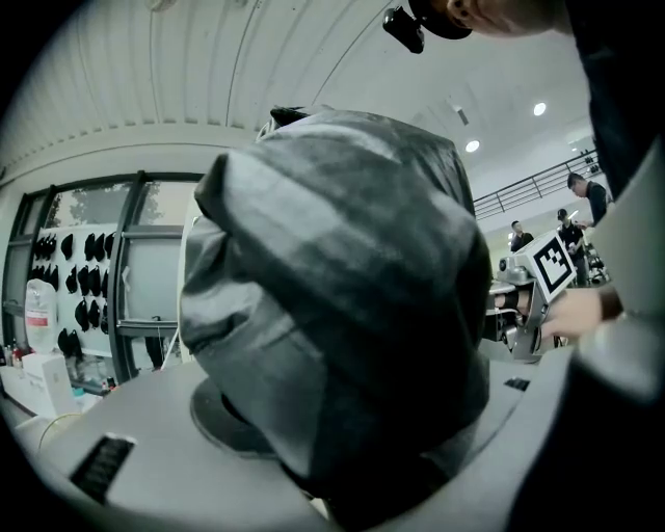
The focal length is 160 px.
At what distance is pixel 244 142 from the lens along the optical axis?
1.224 metres

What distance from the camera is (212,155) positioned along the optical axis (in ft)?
3.662
